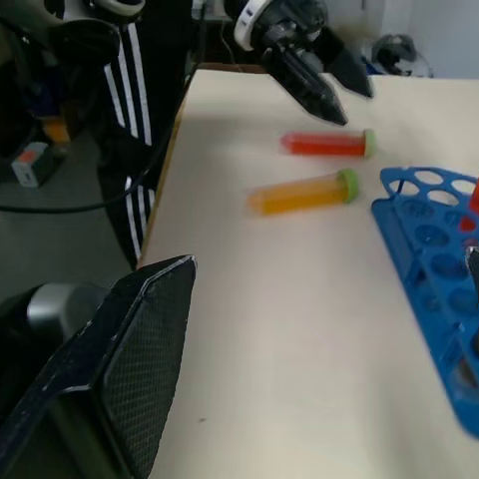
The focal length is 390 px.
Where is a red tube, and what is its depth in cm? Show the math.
Location: (327, 144)
Edges: (281, 143), (373, 143)
Apparent size = 373 - 281 = 92 px
Actual size ~ 11.2 cm
Depth = focal length * actual size / apparent size = 390 * 11.2 / 92 = 47.5 cm
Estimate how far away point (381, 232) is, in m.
0.380
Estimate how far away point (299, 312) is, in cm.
30.7
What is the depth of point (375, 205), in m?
0.407
